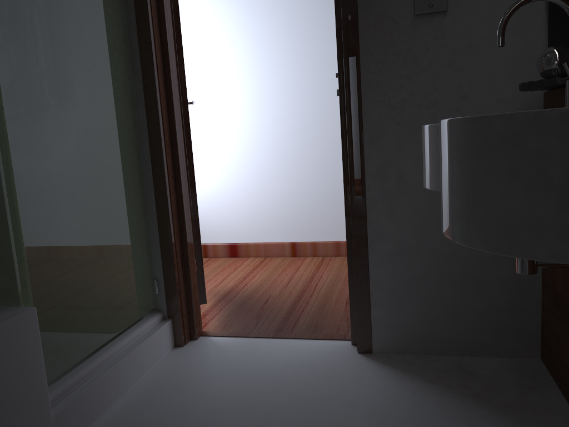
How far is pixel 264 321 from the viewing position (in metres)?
2.35

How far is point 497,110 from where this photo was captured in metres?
1.70

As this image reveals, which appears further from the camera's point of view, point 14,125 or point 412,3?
point 412,3

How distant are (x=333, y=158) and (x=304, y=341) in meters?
1.65

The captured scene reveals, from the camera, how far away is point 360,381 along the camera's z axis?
1727mm

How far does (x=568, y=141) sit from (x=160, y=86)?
1743 mm

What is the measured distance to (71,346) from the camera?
5.16 ft

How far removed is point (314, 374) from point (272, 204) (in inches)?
75.4

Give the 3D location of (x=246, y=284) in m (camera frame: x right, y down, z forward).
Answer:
(-0.23, 0.43, 2.98)

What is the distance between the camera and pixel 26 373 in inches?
51.3

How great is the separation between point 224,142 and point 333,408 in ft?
7.89

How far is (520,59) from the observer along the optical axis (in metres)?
1.66

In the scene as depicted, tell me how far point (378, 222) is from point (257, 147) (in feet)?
6.08

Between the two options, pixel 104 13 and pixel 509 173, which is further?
pixel 104 13

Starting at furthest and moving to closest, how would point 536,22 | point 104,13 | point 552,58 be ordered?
point 104,13, point 536,22, point 552,58

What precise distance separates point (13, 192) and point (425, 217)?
1339mm

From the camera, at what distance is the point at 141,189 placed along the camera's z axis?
2.02 metres

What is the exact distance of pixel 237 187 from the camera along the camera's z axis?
11.9 ft

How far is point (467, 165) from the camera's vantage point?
2.03ft

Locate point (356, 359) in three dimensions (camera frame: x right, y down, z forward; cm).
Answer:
(28, 56, 190)

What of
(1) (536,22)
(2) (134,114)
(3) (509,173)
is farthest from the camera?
(2) (134,114)

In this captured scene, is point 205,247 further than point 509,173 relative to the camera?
Yes

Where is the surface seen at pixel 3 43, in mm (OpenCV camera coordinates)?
(-763, -462, 1337)
